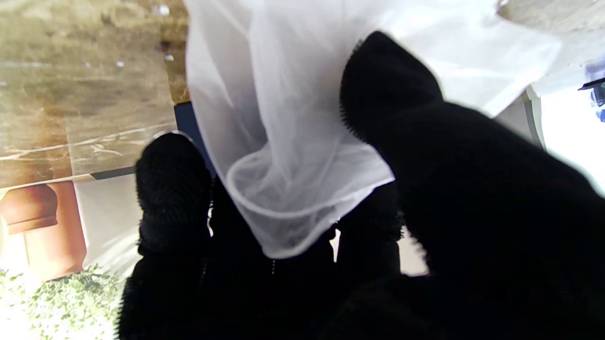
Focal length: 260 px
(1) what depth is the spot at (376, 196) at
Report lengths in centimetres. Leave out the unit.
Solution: 9.9
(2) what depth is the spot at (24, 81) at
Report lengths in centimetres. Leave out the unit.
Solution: 12.2
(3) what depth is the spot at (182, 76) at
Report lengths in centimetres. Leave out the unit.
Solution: 15.3
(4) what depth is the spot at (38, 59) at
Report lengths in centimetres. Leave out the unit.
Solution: 10.8
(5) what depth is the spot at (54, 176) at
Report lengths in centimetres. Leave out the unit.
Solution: 35.6
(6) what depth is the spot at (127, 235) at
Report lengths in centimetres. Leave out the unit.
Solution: 46.5
